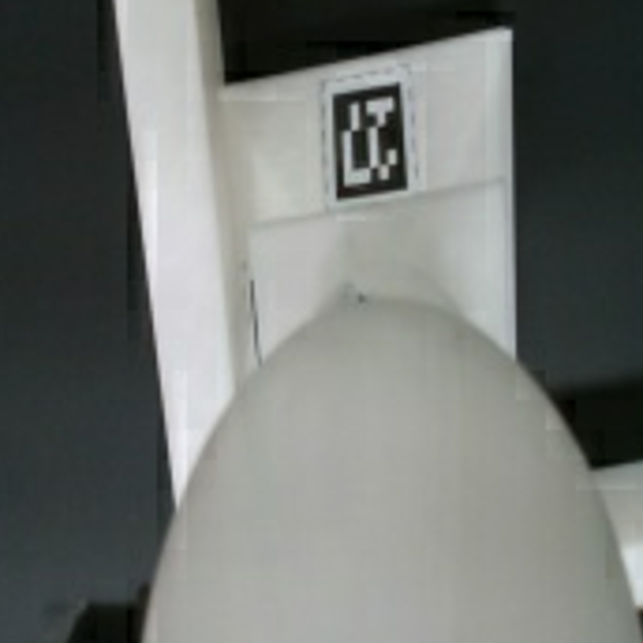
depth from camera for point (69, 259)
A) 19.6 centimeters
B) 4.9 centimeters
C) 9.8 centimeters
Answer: A
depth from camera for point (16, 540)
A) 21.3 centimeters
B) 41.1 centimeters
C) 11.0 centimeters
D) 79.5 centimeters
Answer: A
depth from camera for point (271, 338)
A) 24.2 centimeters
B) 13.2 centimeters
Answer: B
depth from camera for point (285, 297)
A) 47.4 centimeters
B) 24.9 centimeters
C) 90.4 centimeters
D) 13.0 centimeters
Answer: D
